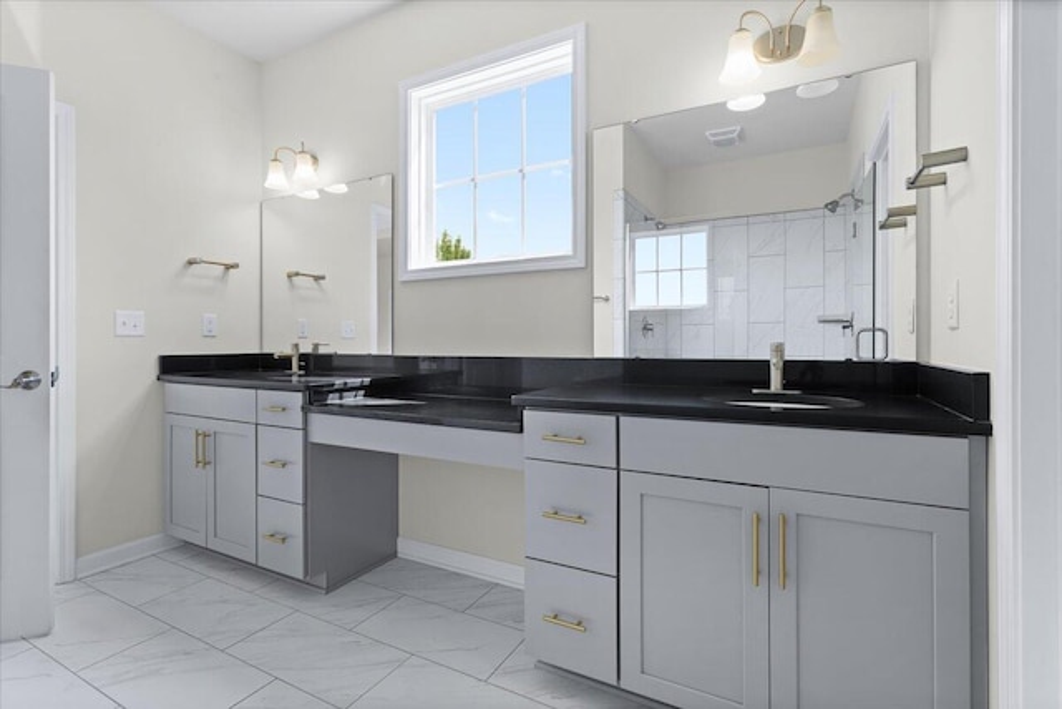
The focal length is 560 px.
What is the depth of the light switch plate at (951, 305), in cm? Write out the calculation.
Edges: (953, 280), (953, 330)
Real size ≈ 12.4 cm
Size in the image = 330 - 280 = 50 px
Depth = focal length * real size / size in the image = 560 * 12.4 / 50 = 138.9 cm
